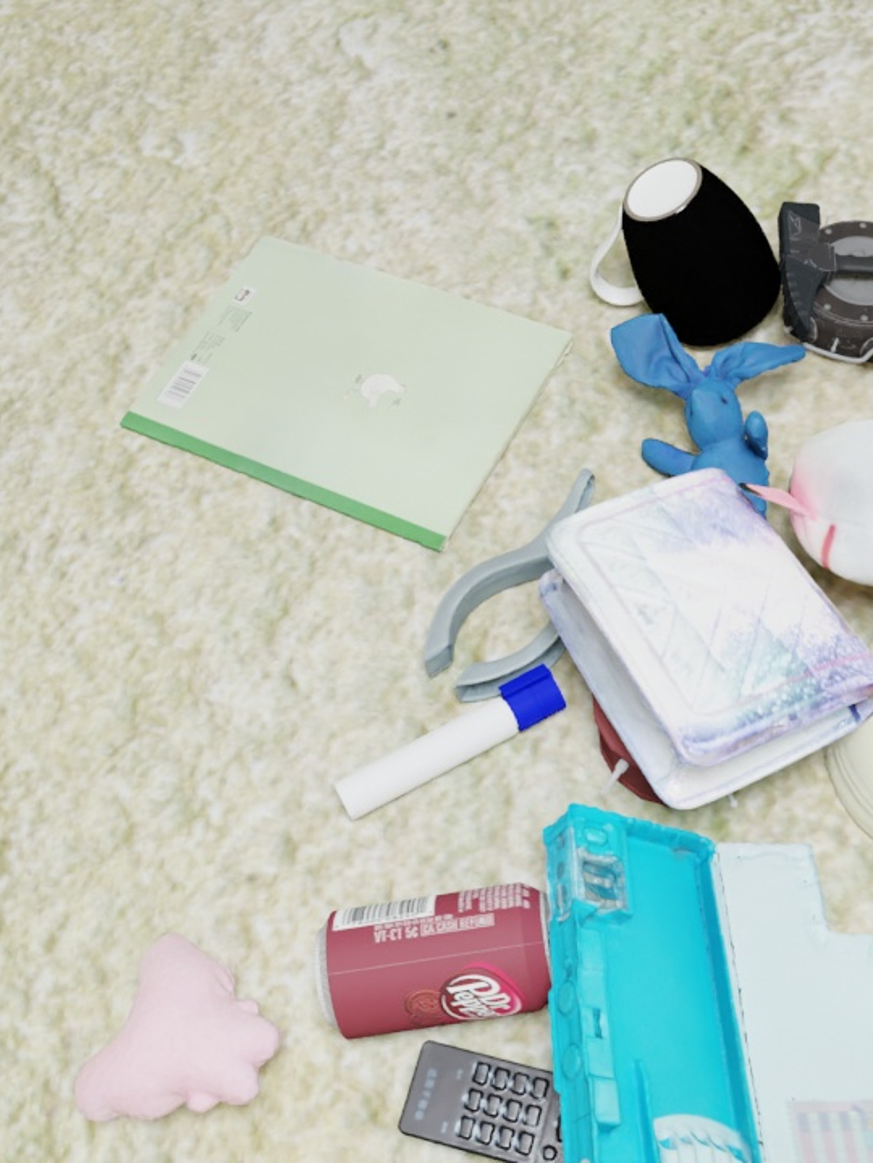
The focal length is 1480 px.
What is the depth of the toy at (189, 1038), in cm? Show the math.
Opposite edges: (193, 943), (93, 1121)
Actual size parallel to the image plane ≈ 10.1 cm
Size in the image = √((193 - 93)² + (1121 - 943)²) = 204 px
Depth = focal length × actual size / size in the image = 1480 × 10.1 / 204 = 73.3 cm
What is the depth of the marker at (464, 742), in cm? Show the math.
Opposite edges: (340, 802), (556, 682)
Actual size parallel to the image plane ≈ 13.7 cm
Size in the image = √((556 - 340)² + (802 - 682)²) = 247 px
Depth = focal length × actual size / size in the image = 1480 × 13.7 / 247 = 82.1 cm
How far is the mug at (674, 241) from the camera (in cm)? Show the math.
Opposite edges: (620, 213), (778, 300)
Actual size parallel to the image plane ≈ 11.3 cm
Size in the image = √((778 - 620)² + (300 - 213)²) = 180 px
Depth = focal length × actual size / size in the image = 1480 × 11.3 / 180 = 92.9 cm
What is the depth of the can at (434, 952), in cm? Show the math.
Opposite edges: (319, 977), (546, 944)
Actual size parallel to the image plane ≈ 11.4 cm
Size in the image = √((546 - 319)² + (977 - 944)²) = 229 px
Depth = focal length × actual size / size in the image = 1480 × 11.4 / 229 = 73.7 cm
